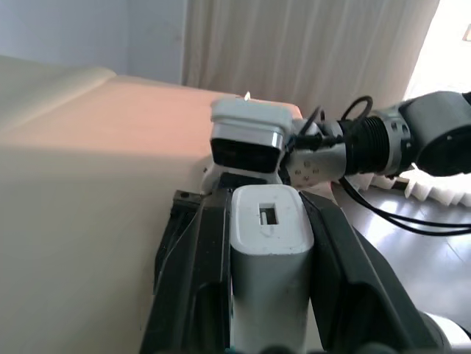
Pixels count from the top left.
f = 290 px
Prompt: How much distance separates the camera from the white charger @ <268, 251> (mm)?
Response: Its depth is about 69 mm.

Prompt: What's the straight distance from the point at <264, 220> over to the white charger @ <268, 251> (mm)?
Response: Roughly 12 mm.

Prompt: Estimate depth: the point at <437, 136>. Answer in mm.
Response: About 249 mm from the camera.

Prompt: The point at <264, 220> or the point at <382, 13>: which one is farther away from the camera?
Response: The farther one is the point at <382, 13>.

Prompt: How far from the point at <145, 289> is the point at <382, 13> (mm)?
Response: I get 1523 mm.

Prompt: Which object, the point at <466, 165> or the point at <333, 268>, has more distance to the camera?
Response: the point at <466, 165>

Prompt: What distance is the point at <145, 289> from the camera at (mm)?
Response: Its depth is about 195 mm.

